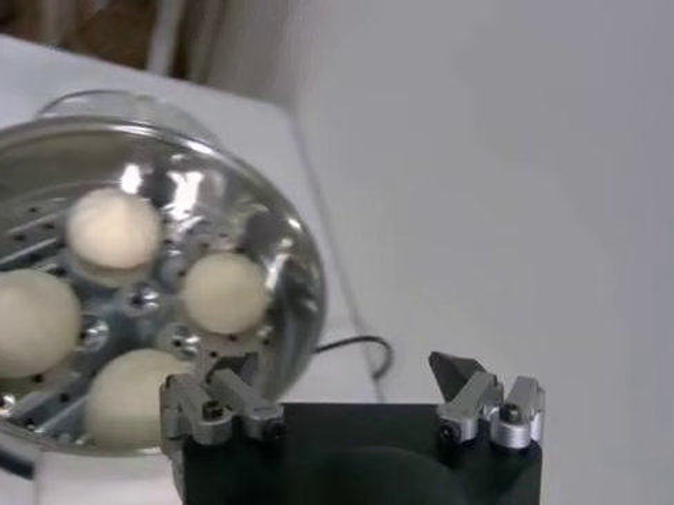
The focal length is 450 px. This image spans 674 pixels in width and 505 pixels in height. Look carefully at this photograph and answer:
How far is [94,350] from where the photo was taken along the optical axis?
343 millimetres

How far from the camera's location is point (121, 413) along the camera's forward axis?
0.956 ft

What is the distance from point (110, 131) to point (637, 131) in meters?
0.45

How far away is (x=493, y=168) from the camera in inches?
19.63

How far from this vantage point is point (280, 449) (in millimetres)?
141

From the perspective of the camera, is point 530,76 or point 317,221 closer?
point 530,76

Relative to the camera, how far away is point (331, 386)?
0.58 m

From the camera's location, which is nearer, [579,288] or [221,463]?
[221,463]

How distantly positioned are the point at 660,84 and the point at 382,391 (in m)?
0.45

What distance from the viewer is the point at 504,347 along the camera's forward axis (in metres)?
0.46

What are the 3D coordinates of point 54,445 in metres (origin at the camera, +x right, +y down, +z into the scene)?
(-0.152, 0.104, 0.235)

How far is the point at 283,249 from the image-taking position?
0.42 m

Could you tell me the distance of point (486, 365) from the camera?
0.48 m

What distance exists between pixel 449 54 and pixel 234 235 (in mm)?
366

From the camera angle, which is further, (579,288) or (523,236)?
(523,236)

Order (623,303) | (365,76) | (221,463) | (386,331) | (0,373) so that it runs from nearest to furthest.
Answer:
(221,463)
(0,373)
(623,303)
(386,331)
(365,76)

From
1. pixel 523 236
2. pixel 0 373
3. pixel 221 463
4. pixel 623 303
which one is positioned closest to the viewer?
pixel 221 463

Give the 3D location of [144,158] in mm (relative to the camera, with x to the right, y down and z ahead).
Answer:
(-187, -92, 432)

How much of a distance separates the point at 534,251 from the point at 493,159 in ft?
0.39

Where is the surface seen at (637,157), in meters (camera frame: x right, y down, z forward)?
(0.240, -0.076, 0.363)

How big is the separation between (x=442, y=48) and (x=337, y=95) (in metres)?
0.30

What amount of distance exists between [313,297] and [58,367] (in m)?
0.20

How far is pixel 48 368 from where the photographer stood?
315mm
